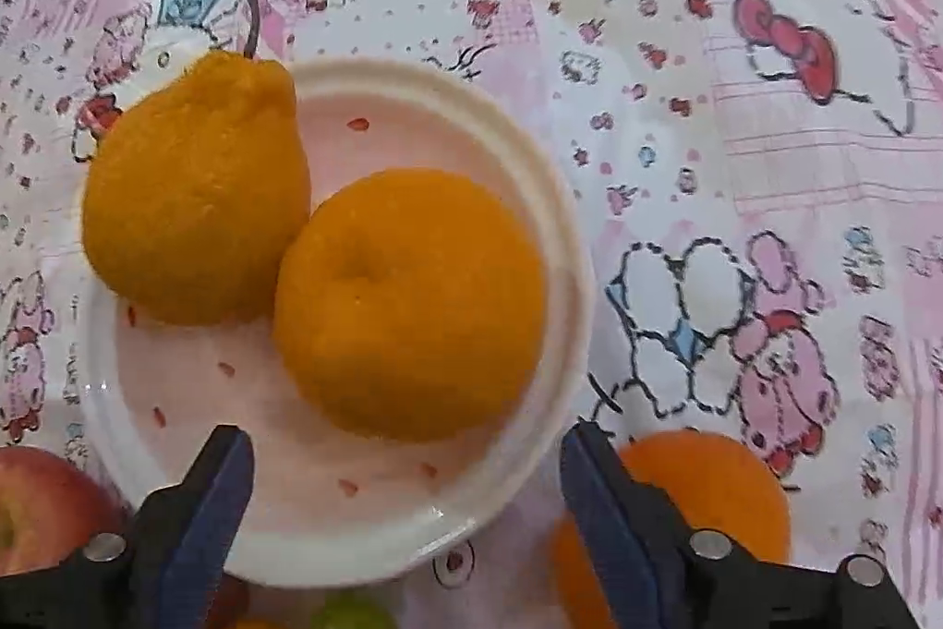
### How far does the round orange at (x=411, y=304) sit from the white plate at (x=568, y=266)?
My estimate is 6.4 cm.

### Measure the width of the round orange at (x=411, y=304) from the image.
About 7.7 cm across.

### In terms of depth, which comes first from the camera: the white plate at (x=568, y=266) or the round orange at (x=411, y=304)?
The round orange is closer to the camera.

